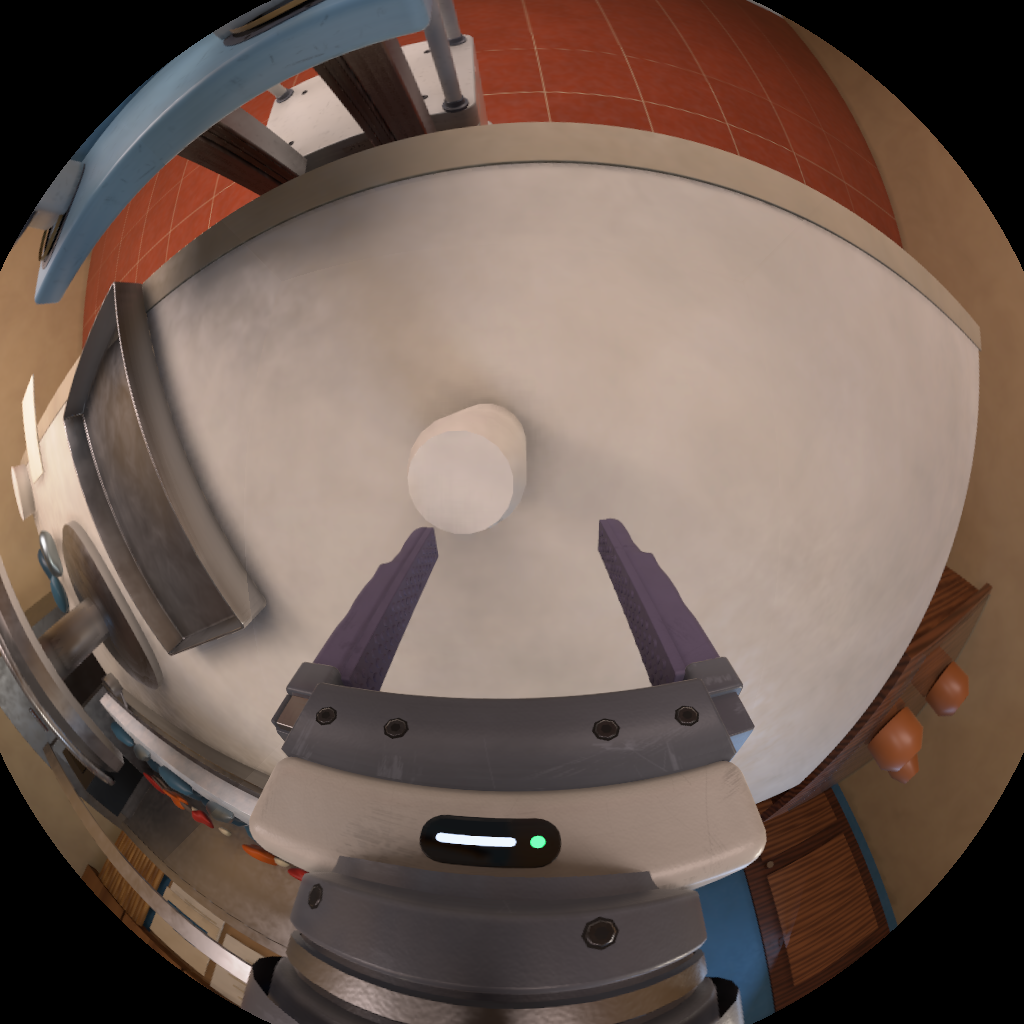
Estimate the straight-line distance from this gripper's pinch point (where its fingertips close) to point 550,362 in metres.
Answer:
0.174

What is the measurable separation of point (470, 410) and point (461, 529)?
75 mm

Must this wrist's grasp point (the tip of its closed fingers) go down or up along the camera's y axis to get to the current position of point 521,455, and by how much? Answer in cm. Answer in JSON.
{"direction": "up", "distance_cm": 4.4}

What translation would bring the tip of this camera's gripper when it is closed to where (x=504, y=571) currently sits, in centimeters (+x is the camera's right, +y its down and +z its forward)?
(-1.0, 4.7, 17.2)

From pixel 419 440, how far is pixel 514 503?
6.2cm

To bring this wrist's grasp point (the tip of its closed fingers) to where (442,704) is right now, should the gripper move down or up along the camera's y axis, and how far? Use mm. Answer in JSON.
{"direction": "down", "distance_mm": 23}

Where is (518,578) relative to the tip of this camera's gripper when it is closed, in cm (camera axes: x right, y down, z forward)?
(0.4, 5.4, 17.5)

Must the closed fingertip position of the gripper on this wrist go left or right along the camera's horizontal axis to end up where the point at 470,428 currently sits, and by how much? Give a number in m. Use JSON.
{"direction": "left", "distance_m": 0.023}

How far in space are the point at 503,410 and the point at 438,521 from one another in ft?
0.389

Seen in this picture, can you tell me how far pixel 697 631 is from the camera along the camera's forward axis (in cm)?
8.1

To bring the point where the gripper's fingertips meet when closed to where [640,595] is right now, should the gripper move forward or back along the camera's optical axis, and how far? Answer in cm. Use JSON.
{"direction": "back", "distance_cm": 6.6}

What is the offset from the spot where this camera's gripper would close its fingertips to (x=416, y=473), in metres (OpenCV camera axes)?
(-0.052, -0.033, 0.004)

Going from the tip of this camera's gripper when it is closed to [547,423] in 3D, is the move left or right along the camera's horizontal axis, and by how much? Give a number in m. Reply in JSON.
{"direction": "right", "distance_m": 0.028}

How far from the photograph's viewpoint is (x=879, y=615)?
1.210 ft

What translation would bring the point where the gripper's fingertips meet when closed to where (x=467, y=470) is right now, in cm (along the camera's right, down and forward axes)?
(-2.5, -3.4, 0.3)

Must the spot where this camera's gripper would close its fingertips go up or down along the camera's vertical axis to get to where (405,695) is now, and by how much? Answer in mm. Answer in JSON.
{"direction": "down", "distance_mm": 23}

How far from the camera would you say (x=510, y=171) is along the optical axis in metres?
0.199

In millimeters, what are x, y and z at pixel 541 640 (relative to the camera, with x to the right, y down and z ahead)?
(34, 148, 372)

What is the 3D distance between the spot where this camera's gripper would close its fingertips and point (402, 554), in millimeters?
57

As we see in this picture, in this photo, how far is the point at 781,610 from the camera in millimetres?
355
